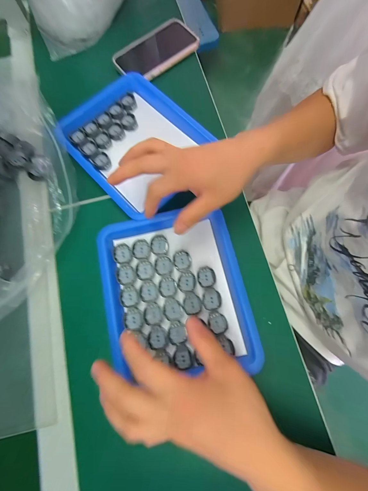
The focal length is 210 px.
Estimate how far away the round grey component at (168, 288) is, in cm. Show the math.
Edges: (167, 276), (167, 297)
Actual size parallel to the image plane ~ 2.9 cm
Apparent size = 297 - 276 = 21 px
Depth = focal length * actual size / apparent size = 210 * 2.9 / 21 = 29.0 cm
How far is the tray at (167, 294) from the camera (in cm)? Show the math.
Edges: (178, 211), (178, 369)
Actual size parallel to the image plane ~ 20.6 cm
Apparent size = 369 - 211 = 158 px
Depth = focal length * actual size / apparent size = 210 * 20.6 / 158 = 27.4 cm
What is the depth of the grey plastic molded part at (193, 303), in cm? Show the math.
Edges: (192, 292), (192, 315)
Actual size parallel to the image plane ~ 3.0 cm
Apparent size = 315 - 292 = 23 px
Depth = focal length * actual size / apparent size = 210 * 3.0 / 23 = 27.4 cm
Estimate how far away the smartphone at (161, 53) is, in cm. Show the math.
Edges: (120, 73), (190, 29)
Actual size parallel to the image plane ~ 14.8 cm
Apparent size = sqrt((190 - 120)**2 + (73 - 29)**2) = 83 px
Depth = focal length * actual size / apparent size = 210 * 14.8 / 83 = 37.4 cm
